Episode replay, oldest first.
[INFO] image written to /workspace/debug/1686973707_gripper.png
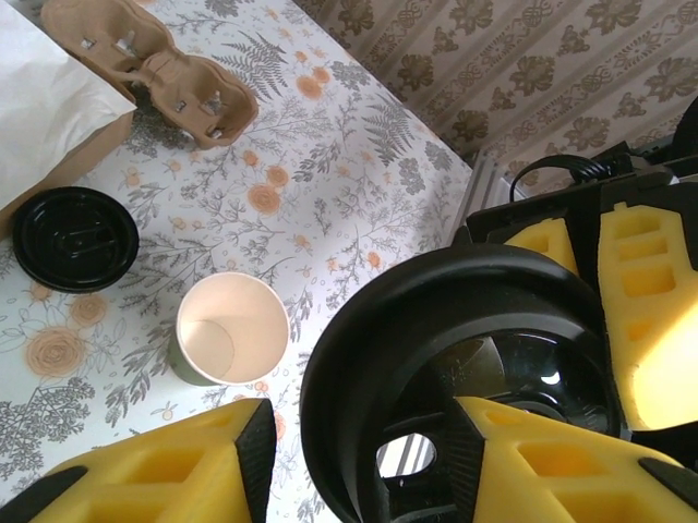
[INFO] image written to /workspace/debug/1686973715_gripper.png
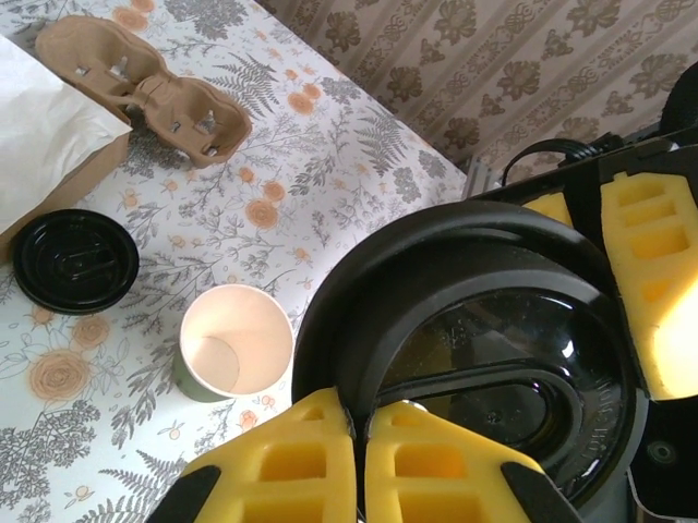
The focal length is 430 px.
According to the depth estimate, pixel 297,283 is 497 mm from the camera.
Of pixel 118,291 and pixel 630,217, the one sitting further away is pixel 118,291.
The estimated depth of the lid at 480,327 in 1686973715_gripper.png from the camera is 88 mm.
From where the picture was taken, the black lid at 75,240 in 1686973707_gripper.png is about 363 mm away.
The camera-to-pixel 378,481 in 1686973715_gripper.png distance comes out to 60 mm.
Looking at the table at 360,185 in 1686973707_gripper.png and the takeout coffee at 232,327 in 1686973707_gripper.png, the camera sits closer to the takeout coffee.
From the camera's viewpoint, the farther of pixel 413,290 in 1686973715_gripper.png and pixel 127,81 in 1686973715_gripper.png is pixel 127,81 in 1686973715_gripper.png.
